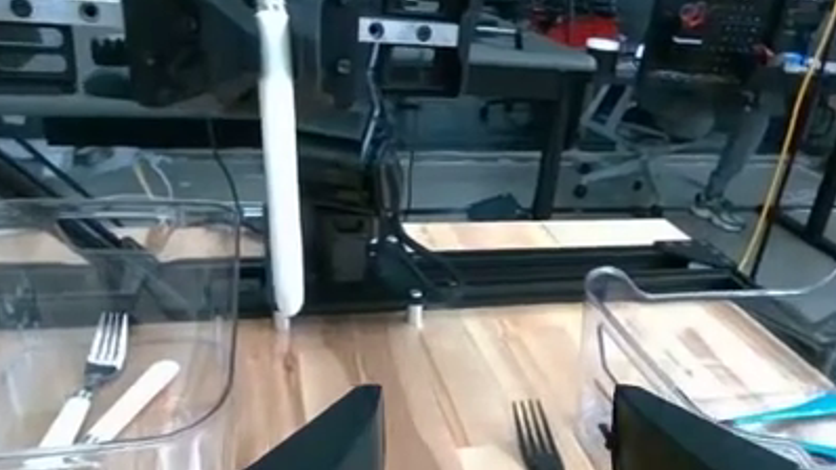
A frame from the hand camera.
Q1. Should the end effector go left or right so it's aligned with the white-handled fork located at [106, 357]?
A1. left

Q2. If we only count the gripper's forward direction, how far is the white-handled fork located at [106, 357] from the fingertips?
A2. 33.3 cm

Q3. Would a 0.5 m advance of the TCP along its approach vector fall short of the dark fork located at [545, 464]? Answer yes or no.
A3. no

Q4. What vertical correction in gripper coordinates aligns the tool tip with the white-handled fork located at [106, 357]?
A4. down: 15.4 cm

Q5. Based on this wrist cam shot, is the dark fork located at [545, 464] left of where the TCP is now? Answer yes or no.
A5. no

